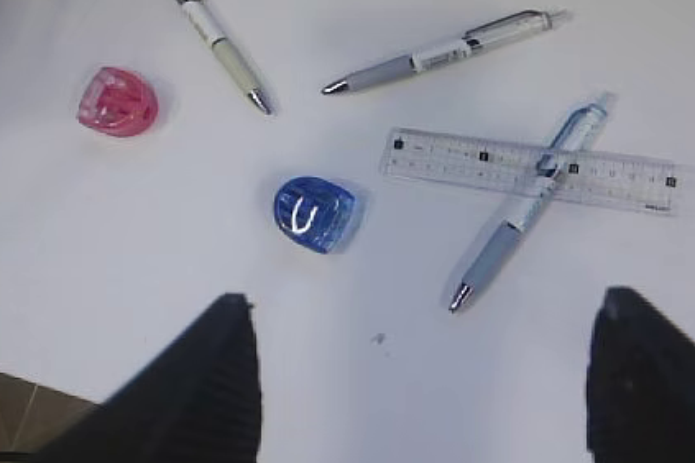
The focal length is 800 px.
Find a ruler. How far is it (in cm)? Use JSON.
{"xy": [625, 183], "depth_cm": 43.4}
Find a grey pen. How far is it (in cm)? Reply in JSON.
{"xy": [518, 27], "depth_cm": 46.4}
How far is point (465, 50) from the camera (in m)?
0.46
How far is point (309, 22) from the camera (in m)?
0.48
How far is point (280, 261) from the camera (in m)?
0.44
